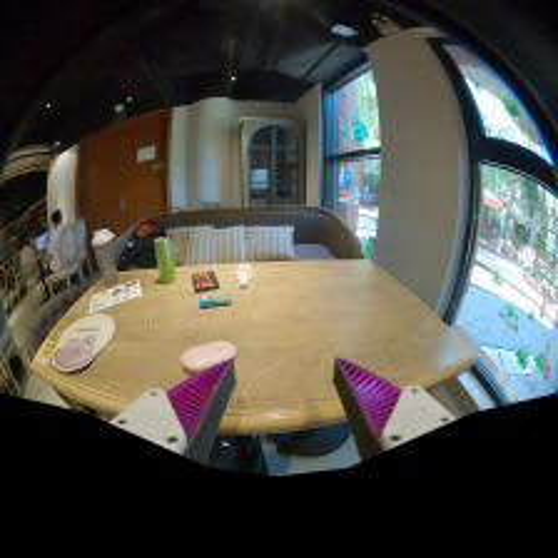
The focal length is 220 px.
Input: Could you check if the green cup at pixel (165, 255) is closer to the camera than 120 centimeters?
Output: yes
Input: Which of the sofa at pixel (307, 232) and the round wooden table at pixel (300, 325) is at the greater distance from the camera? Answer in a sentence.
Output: Measured from the camera, the farther of the sofa at pixel (307, 232) and the round wooden table at pixel (300, 325) is the sofa.
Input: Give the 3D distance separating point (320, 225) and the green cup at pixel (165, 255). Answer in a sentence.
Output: From point (320, 225) to the green cup at pixel (165, 255) it is 129.8 centimeters.
